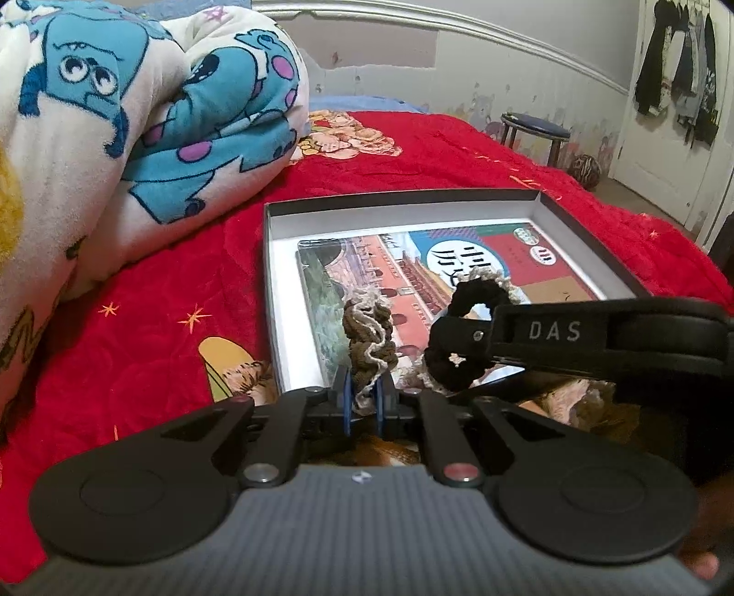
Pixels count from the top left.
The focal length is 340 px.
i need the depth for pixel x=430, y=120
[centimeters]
70.8 centimeters.
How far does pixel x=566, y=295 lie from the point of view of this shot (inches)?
11.0 inches.
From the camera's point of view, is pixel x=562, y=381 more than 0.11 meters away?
Yes.
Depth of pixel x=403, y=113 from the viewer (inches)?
29.3 inches.
